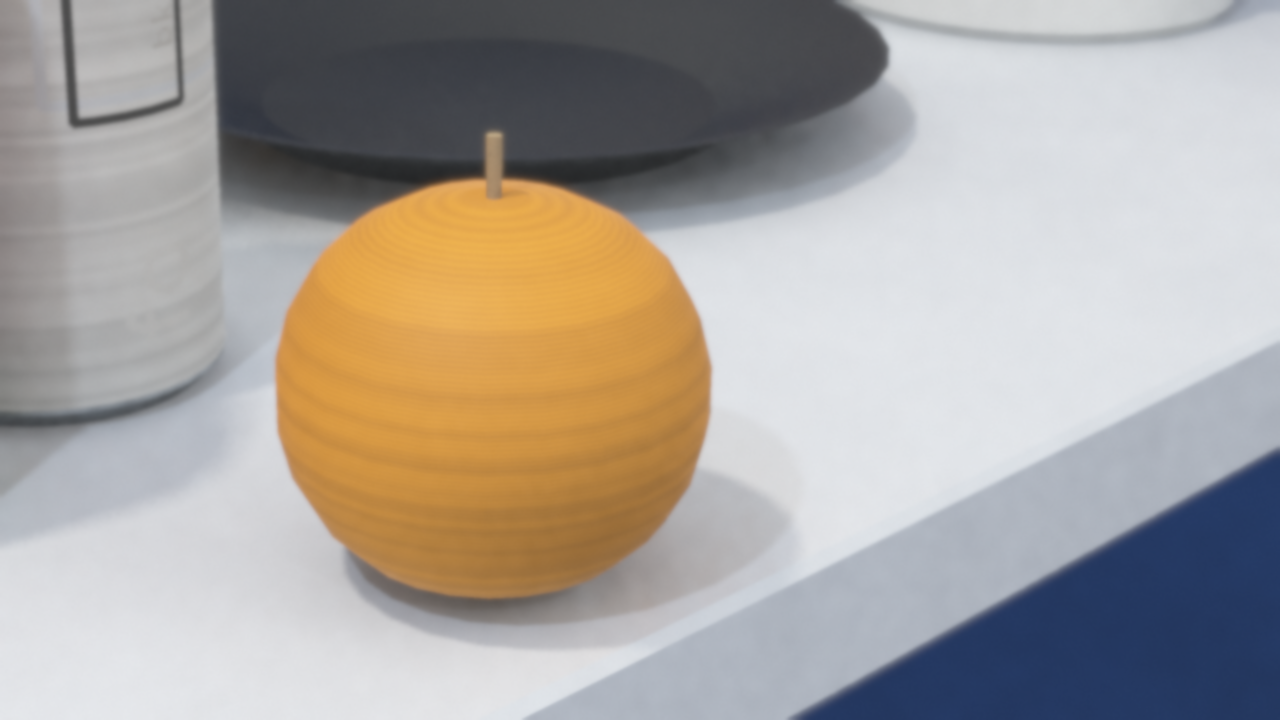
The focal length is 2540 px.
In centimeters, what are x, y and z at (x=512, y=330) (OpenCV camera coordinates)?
(-1.9, -0.4, 37.5)

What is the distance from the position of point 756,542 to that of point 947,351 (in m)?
0.098

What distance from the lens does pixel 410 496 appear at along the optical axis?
14.91 inches

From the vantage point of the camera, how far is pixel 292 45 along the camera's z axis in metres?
0.688

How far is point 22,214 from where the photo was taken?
1.471ft

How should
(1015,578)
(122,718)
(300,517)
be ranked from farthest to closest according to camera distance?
(1015,578), (300,517), (122,718)

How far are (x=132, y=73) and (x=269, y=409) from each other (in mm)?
70

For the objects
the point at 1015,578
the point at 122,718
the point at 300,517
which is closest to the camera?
the point at 122,718

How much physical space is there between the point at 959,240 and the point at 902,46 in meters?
0.165

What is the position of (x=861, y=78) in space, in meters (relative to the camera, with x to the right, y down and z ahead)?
(0.055, -0.069, 0.625)

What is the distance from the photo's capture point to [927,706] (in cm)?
111.2

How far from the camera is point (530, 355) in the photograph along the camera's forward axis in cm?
37.4

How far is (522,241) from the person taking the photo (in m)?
0.384

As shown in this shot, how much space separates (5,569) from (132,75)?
9.2 cm

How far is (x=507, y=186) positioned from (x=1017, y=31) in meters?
0.360

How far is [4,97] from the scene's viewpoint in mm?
440

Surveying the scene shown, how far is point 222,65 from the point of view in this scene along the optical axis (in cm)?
66.2

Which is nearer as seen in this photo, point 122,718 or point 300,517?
point 122,718

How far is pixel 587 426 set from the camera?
0.377m

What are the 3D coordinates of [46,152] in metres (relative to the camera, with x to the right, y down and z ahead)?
(-0.104, -0.036, 0.445)

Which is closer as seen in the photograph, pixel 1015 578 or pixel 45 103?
pixel 45 103

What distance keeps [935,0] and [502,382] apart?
393 millimetres
